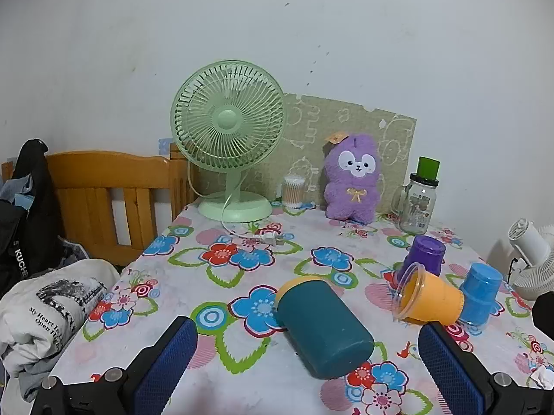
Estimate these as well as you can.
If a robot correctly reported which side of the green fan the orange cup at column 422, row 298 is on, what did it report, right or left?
Right.
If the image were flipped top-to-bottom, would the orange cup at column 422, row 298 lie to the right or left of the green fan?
Right.
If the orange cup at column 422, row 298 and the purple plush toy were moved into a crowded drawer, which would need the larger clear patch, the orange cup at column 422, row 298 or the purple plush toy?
The purple plush toy.
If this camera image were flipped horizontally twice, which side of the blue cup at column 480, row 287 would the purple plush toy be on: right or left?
Left.
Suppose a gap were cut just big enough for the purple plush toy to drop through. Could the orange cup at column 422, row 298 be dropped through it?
Yes.
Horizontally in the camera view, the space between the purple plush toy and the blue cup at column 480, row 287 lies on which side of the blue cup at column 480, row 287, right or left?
Left.
